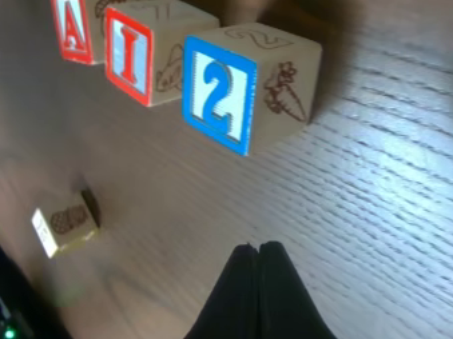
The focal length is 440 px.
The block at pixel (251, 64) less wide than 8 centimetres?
yes
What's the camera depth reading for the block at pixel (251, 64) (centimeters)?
10.9 centimetres
